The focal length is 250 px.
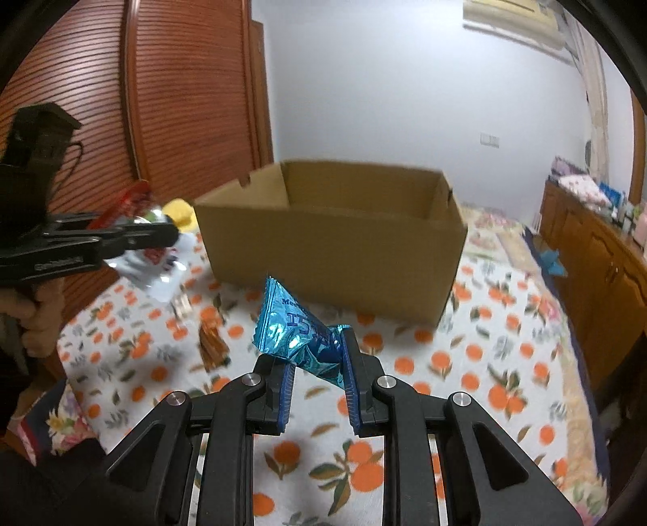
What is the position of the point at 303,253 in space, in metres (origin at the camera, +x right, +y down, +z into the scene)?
(-0.014, -0.015, 0.256)

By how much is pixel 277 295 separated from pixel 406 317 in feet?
0.65

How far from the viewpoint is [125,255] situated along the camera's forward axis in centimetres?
15.2

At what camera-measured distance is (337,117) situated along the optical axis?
1.84 m

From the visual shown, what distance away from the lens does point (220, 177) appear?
1.07m

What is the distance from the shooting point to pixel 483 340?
0.740 ft

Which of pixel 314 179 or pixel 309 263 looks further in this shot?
pixel 314 179

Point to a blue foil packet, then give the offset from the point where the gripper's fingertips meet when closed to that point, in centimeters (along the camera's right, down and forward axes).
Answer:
[295,332], offset (-0.9, -1.2, -3.8)

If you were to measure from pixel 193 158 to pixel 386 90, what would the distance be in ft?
5.17

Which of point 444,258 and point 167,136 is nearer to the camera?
point 444,258

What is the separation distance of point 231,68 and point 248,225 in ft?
3.88

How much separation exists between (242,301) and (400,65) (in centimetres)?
208.0

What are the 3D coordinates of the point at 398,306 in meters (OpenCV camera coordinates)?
(0.087, 0.041, 0.252)

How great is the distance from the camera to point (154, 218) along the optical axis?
17.0cm

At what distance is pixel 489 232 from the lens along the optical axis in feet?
3.32

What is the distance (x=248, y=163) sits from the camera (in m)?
1.23

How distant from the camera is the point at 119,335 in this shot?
255 millimetres

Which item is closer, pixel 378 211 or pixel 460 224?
pixel 460 224
